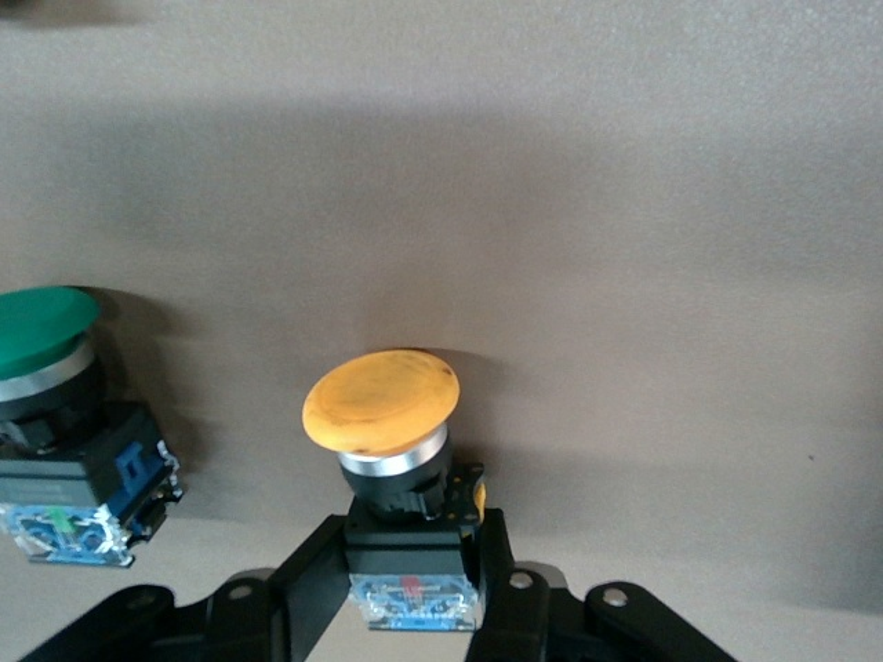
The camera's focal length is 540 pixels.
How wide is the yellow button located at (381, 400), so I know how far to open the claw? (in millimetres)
I'd say 36 mm.
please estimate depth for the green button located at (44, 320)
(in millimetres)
The green button located at (44, 320) sits about 132 mm away.
